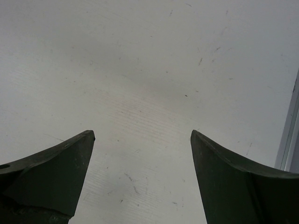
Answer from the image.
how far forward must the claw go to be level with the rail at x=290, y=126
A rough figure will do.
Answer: 12 centimetres or so.
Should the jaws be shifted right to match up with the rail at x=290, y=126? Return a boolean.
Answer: True
